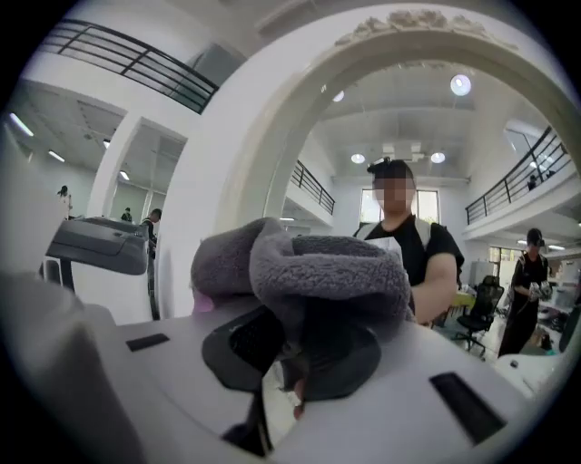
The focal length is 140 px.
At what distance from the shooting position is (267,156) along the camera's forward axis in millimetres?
139

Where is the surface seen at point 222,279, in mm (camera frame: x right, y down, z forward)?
(-55, 39, 99)

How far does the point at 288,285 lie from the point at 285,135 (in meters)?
0.16

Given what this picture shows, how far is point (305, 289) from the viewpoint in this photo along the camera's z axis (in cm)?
7.0

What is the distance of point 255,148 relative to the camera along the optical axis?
0.13 meters

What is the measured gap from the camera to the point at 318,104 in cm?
15.5

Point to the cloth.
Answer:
[309, 267]

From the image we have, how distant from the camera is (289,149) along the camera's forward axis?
0.16 m

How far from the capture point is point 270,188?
15.1 centimetres

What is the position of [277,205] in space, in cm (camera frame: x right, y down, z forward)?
(-1.8, -3.0, 16.3)

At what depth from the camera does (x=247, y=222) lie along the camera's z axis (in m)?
0.13

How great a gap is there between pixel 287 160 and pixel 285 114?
58 mm

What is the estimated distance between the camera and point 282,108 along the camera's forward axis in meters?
0.13
